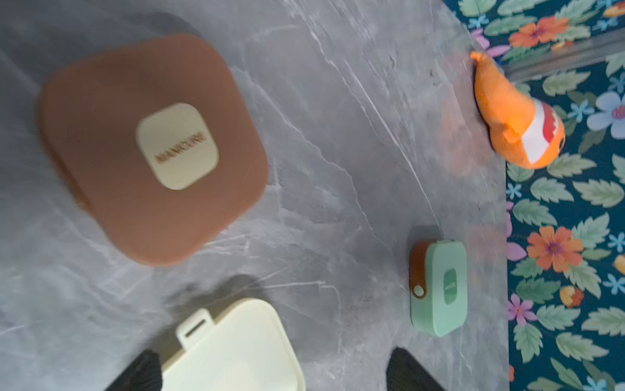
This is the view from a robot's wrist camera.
Estimate the camera's range to point (363, 67). Answer in a sentence.
The depth of point (363, 67) is 33.5 centimeters.
Of point (531, 68) and point (243, 277), which is a longer way from the camera? Answer in a sentence.
Seen from the camera, of point (531, 68) and point (243, 277) the further one is point (531, 68).
Could you estimate how far point (537, 186) is from the camera? Answer in a sentence.
Measured from the camera, point (537, 186) is 71.7 centimeters away.
When you look at this photo, can you tell me which of the two, point (325, 80) or point (123, 276), is positioned farther away from the camera that took it? Answer in a sentence.
Between point (325, 80) and point (123, 276), the one lying at greater depth is point (325, 80).
How much distance lies between point (151, 130) and point (123, 276), point to point? Answer in a sentence.
The vector from point (151, 130) to point (123, 276) has a length of 7.9 centimeters.
i need the depth for point (151, 130)
Answer in a sentence.
The camera sees point (151, 130) at a depth of 14.8 centimeters.
how far is point (537, 186) from point (363, 67) in real life
Answer in a sentence.
Taking depth into account, point (363, 67) and point (537, 186) are 59.1 centimeters apart.
how far point (243, 277) from point (531, 68)
Answer in a sentence.
A straight line from point (243, 277) to point (531, 68) would be 79.8 centimeters long.
